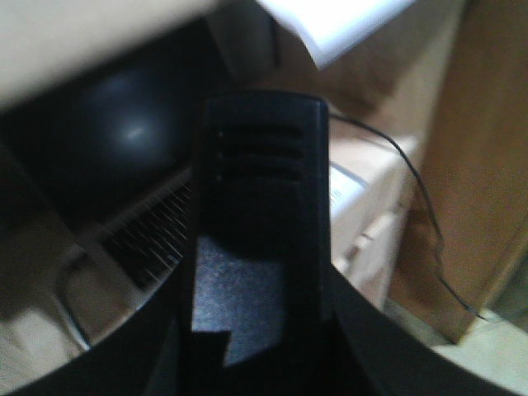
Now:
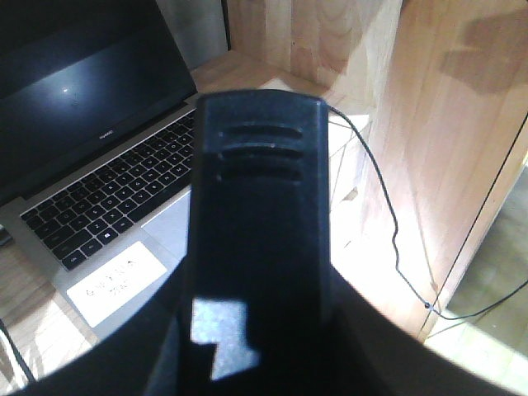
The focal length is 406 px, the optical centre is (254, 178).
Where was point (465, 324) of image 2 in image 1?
[505, 324]
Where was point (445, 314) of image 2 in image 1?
[483, 315]
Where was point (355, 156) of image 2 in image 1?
[400, 176]
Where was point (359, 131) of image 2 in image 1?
[405, 155]
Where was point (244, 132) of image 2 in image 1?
moved
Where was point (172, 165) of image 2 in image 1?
hidden
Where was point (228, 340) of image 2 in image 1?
moved
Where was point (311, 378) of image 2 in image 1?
on the gripper
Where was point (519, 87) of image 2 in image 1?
out of view
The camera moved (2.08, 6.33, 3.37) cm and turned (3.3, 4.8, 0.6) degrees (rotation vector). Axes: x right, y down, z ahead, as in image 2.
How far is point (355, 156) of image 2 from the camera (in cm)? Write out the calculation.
In image 1: (400, 176)
Lens distortion: small
Without the rotation = (400, 176) rotated by (-3.3, -4.8, -0.6) degrees = (363, 198)
Disparity in y = 198 - 156 = 42 px
Pixels from centre = 198 - 178 = 20 px
Depth = (focal length * move down - pixels from centre * move ahead) / disparity = (406 * 6.33 - 20 * 3.37) / 42 = (2569.98 - 67.4) / 42 = 2502.58 / 42 = 59.6 cm
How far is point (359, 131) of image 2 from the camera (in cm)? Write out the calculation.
In image 1: (405, 155)
Lens distortion: small
Without the rotation = (405, 155) rotated by (-3.3, -4.8, -0.6) degrees = (367, 177)
Disparity in y = 177 - 131 = 46 px
Pixels from centre = 177 - 178 = -1 px
Depth = (focal length * move down - pixels from centre * move ahead) / disparity = (406 * 6.33 - (-1) * 3.37) / 46 = (2569.98 - (-3.37)) / 46 = 2573.35 / 46 = 55.9 cm
